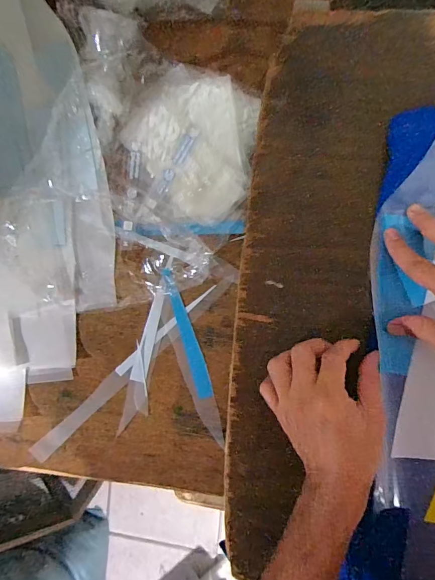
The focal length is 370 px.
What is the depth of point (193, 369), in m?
0.43
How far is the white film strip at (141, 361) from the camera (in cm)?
43.7
